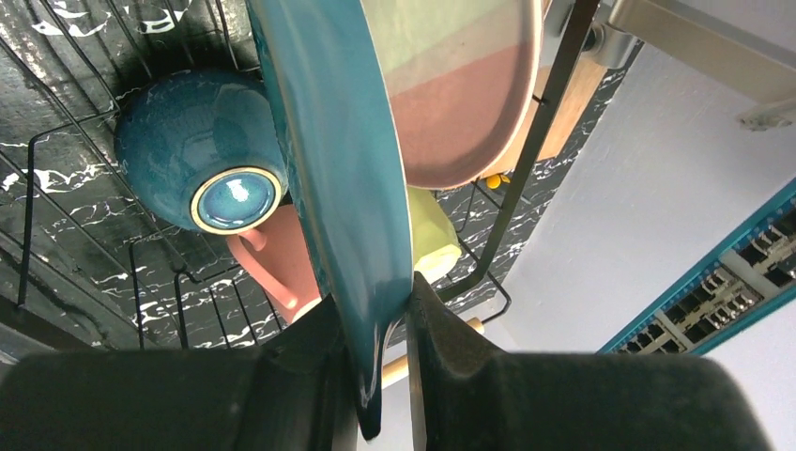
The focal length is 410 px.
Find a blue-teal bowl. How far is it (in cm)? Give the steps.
Location: (194, 143)
Opposite edges: (178, 72), (218, 233)
Size in pixels = √((218 − 178)² + (233 − 72)²) = 166 px
Actual size ≈ 10.5 cm
Depth = focal length × actual size ÷ size in pixels = 410 × 10.5 ÷ 166 = 25.9 cm
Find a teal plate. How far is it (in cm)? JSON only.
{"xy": [322, 72], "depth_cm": 9.4}
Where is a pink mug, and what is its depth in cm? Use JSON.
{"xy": [269, 248], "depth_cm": 37.0}
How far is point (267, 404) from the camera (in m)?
0.040
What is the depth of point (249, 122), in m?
0.261
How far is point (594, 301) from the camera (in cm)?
78.8
